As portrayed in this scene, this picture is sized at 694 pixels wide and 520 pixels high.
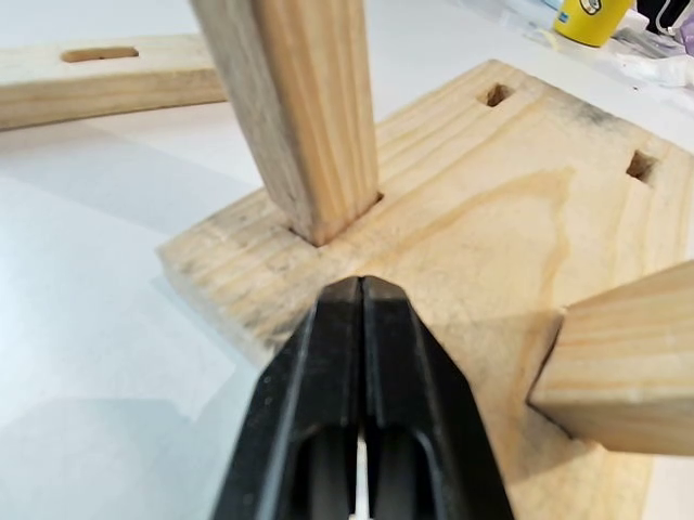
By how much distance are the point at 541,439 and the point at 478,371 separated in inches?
0.86

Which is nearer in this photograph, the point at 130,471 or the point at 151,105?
the point at 130,471

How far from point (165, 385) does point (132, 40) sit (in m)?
0.19

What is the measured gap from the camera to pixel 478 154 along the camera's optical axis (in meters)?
0.15

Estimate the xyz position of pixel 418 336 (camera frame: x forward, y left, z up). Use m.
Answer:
(0.068, -0.014, -0.013)

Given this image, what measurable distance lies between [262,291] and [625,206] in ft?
0.51

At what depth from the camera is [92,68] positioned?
0.15 metres

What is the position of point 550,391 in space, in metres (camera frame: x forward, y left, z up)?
(0.087, -0.052, -0.031)

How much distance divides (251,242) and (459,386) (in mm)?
76

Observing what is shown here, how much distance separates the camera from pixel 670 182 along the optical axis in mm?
159

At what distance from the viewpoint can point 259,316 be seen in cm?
9.2

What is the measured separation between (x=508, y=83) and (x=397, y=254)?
149 millimetres

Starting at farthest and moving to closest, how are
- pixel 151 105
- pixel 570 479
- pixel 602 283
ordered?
pixel 151 105 → pixel 602 283 → pixel 570 479

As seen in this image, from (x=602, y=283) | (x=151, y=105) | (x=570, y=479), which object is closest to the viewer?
(x=570, y=479)

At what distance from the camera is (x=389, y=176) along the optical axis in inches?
5.15

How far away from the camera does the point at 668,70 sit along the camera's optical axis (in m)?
0.34

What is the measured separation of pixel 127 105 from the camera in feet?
0.54

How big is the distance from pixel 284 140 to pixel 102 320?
0.08m

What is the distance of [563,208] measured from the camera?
13.5 centimetres

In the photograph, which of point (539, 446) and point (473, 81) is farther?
point (473, 81)

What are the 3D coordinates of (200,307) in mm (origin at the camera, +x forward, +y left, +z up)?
(103, 47, -10)

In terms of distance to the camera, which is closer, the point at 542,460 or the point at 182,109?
the point at 542,460

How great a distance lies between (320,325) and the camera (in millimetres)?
71
